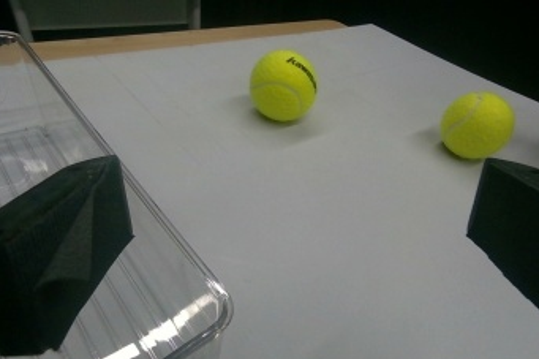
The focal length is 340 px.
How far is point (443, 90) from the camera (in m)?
0.50
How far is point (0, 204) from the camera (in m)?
0.21
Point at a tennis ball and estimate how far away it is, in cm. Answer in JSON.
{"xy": [283, 79], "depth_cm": 30.7}
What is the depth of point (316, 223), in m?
0.25
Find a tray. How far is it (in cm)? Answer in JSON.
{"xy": [150, 323], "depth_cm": 17.5}
